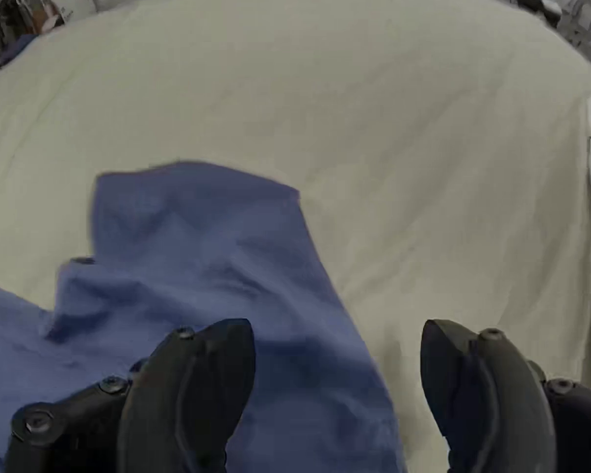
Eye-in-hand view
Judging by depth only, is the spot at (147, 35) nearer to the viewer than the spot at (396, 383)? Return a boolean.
False
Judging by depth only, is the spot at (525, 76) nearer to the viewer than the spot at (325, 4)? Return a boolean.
True
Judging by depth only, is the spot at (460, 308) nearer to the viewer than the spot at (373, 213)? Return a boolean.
True
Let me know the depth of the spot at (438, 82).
0.226 metres.
